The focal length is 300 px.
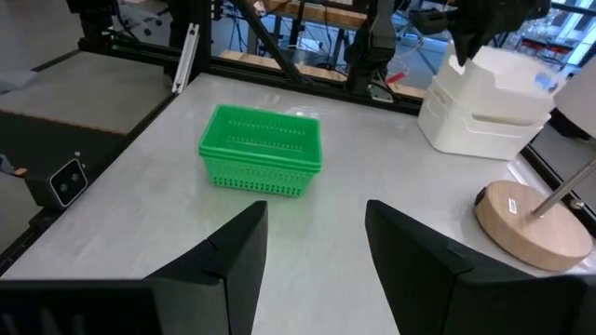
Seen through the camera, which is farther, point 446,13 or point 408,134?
point 408,134

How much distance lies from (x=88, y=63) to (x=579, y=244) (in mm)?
926

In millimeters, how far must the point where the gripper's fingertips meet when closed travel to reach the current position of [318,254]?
252

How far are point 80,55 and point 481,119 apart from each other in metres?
0.857

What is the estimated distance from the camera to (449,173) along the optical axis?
1.735ft

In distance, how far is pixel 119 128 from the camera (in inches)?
18.91

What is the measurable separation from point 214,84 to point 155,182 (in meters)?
0.331

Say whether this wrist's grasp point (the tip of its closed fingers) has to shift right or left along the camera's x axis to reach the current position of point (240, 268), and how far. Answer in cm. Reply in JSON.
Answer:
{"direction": "left", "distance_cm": 2.3}

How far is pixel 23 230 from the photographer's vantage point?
30.9 cm

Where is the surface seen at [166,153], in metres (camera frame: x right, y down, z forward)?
(-0.194, -0.022, 0.445)

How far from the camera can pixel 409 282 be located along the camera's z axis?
78 millimetres

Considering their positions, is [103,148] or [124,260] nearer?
[124,260]

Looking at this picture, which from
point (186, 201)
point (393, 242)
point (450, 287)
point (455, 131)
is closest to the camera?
point (450, 287)

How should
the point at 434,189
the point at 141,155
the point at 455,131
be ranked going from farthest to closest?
1. the point at 455,131
2. the point at 434,189
3. the point at 141,155

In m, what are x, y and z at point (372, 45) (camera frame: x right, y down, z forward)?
(0.149, -0.245, 0.603)

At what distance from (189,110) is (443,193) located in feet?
1.511

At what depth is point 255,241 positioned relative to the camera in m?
0.082

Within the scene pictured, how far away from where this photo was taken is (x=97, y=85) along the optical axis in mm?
589

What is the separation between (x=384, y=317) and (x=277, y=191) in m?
0.196

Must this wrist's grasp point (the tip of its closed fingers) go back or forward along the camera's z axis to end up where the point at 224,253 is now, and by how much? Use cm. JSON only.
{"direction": "back", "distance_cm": 4.2}

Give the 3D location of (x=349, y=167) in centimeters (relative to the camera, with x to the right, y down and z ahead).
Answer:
(8.4, 0.0, 49.2)

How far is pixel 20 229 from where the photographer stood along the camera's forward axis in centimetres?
30.8

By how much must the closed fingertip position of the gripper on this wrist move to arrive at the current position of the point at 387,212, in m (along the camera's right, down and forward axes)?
(0.017, -0.005, -0.015)

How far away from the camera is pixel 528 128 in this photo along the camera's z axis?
1.762 ft

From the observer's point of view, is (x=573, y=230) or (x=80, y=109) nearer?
(x=573, y=230)

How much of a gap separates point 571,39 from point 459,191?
13.532 ft

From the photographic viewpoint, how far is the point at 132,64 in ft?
2.259
